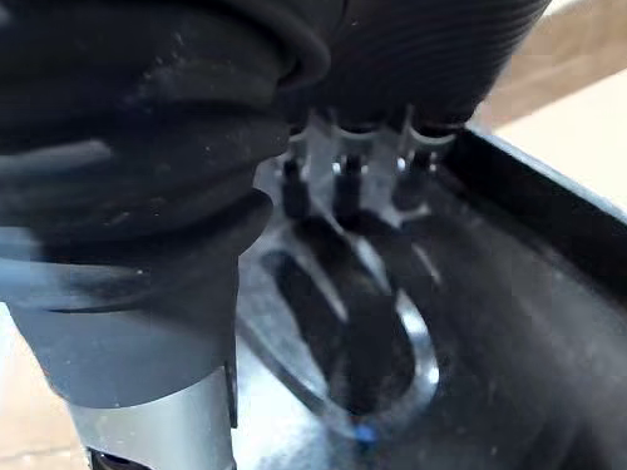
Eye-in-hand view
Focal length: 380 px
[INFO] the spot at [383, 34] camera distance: 7.3 centimeters.
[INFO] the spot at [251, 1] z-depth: 4.6 centimeters.
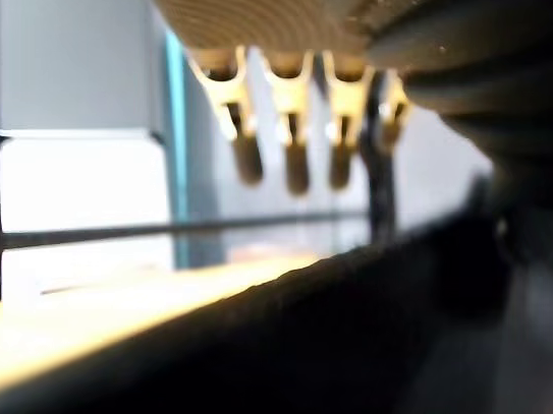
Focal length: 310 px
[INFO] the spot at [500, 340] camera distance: 12.0 centimeters.
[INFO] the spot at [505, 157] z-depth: 7.9 centimeters.
